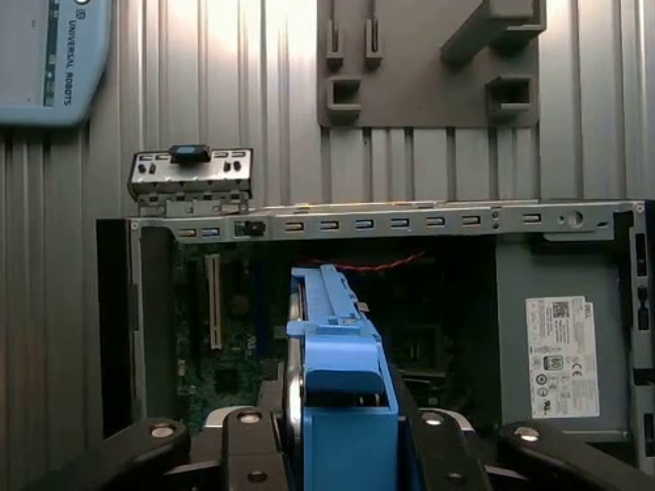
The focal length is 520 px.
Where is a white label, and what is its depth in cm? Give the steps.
Pixel: (560, 321)
Edges: (559, 298), (565, 417)
Size in pixels = √((565 − 559)² + (417 − 298)²) = 119 px
Actual size ≈ 7.6 cm
Distance = focal length × actual size ÷ size in pixels = 520 × 7.6 ÷ 119 = 33.2 cm
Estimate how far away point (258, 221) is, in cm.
32.6
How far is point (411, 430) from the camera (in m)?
0.105
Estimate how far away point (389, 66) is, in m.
0.492
